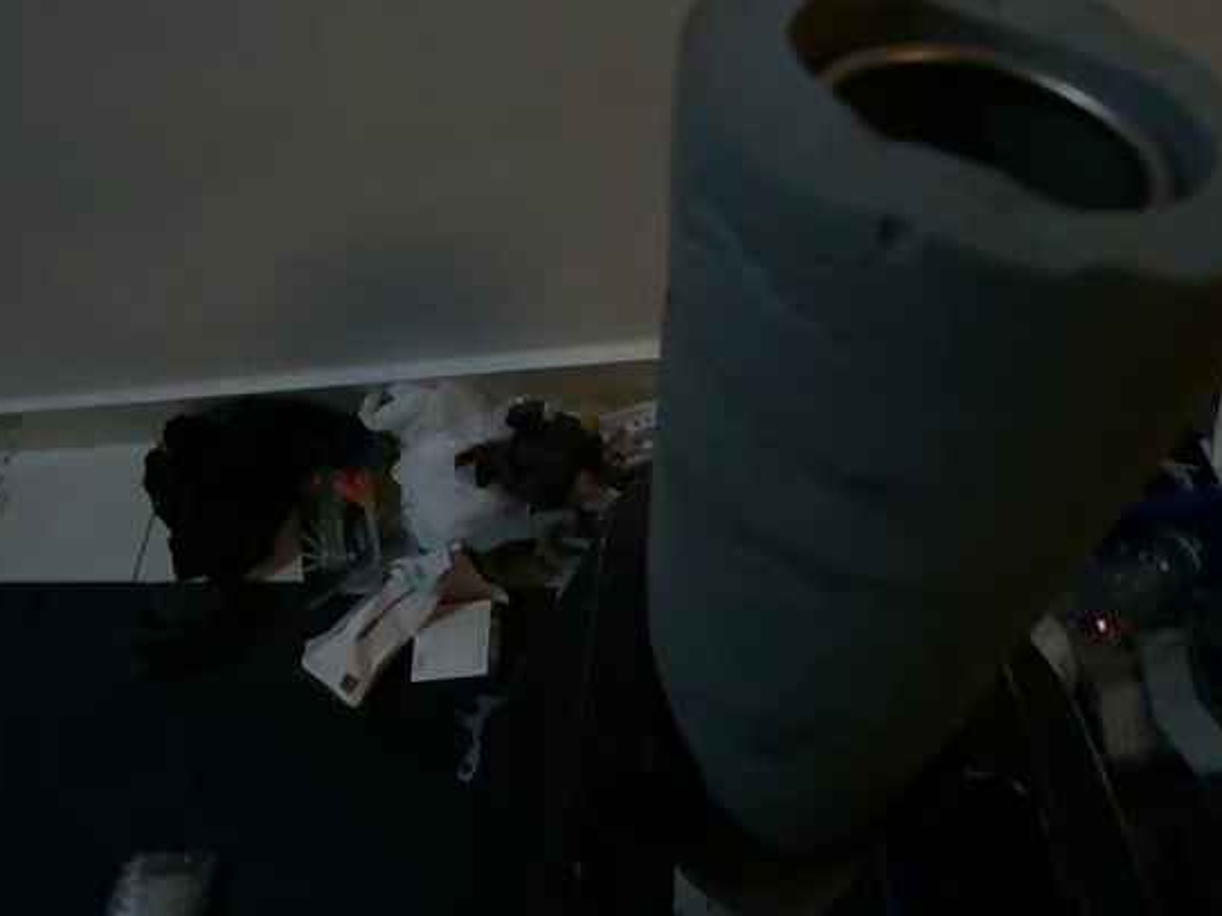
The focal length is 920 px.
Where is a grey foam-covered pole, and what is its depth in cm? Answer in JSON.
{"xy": [977, 370], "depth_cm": 4.8}
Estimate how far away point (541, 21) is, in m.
0.437
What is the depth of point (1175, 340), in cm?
4.9
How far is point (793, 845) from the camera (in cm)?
7.1
